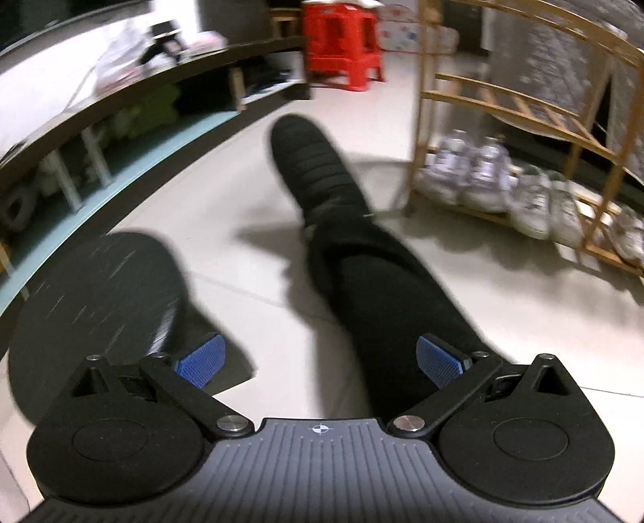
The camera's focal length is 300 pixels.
Operator: What's the front-to-back distance from the point at (x=184, y=180) to the point at (x=410, y=19), relative to the camera?
(1) 21 in
(2) 78 in
(3) 11 in
(4) 40 in
Robot: 2
Operator: What's the front-to-back distance from the point at (x=258, y=409) to the point at (x=242, y=115), relative to the camera?
(1) 14 in
(2) 23 in
(3) 9 in
Robot: 2
Operator: What's the front-to-back distance from the point at (x=327, y=209) to the point at (x=131, y=92), relative to the camera?
(1) 13 in
(2) 7 in
(3) 4 in
Robot: 3
Operator: What depth does the camera see the point at (x=389, y=193) at?
(1) 6 in
(2) 24 in
(3) 12 in
(4) 3 in
Robot: 2
